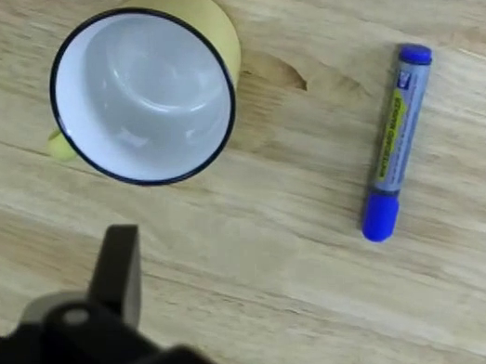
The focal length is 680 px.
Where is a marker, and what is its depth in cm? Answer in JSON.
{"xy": [412, 52], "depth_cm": 38.7}
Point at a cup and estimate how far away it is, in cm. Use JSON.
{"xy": [147, 61], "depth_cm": 42.2}
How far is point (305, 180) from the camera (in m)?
0.45
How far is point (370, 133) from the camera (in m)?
0.43
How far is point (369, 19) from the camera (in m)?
0.40
